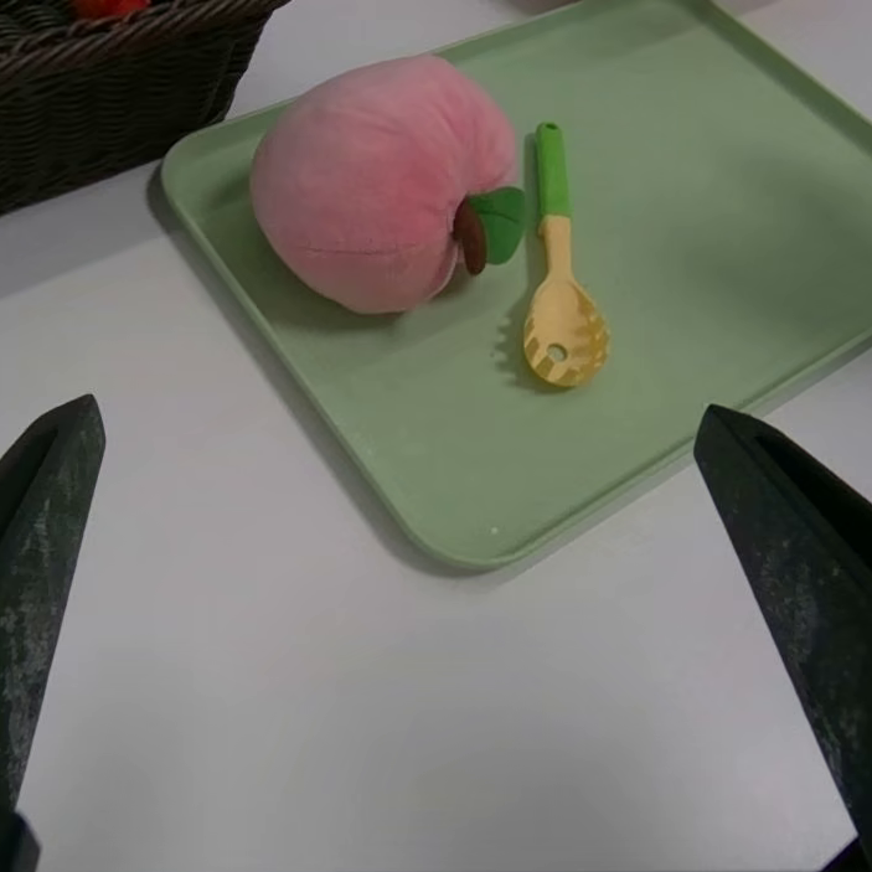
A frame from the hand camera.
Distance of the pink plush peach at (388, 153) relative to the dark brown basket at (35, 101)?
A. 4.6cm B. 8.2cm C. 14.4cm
C
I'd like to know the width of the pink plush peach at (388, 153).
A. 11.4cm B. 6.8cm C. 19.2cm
A
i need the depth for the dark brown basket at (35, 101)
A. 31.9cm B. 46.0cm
A
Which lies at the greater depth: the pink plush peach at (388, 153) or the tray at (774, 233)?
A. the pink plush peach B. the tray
B
